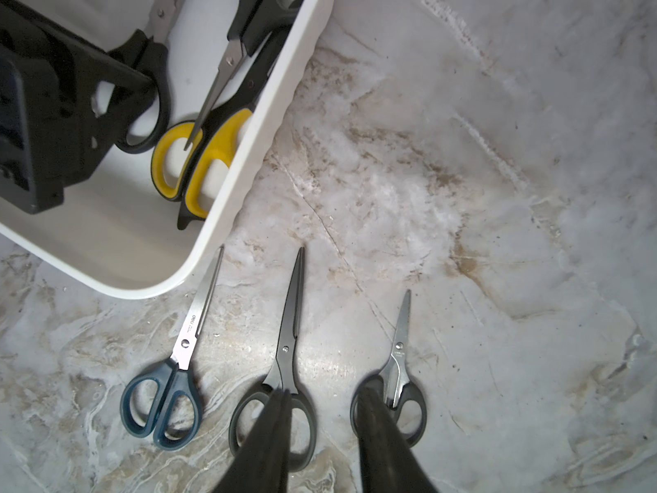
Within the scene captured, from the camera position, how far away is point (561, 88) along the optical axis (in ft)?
0.604

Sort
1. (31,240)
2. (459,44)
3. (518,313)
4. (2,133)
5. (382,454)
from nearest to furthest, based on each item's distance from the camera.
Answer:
1. (382,454)
2. (2,133)
3. (31,240)
4. (459,44)
5. (518,313)

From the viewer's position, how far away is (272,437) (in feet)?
0.233

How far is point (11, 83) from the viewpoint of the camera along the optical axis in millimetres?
100

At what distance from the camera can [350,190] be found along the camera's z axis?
0.666 ft

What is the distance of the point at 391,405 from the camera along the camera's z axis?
0.725ft

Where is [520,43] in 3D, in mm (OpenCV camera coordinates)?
(126, -124, 182)

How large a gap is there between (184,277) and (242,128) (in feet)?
0.336

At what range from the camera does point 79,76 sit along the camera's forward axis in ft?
0.382

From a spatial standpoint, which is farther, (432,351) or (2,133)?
(432,351)

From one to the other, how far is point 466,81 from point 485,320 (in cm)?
15.9

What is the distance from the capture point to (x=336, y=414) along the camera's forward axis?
0.751ft

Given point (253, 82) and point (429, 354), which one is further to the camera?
point (429, 354)

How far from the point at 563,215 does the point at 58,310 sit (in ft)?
1.330

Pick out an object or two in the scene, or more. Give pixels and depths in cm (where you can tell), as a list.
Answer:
- shallow white plastic tub [86,238]
- marble-patterned desk [492,212]: 19.8 cm

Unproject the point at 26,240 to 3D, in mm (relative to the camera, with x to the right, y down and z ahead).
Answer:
(-160, -3, 145)

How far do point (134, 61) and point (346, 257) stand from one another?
0.196 m

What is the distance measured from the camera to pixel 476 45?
18.4cm
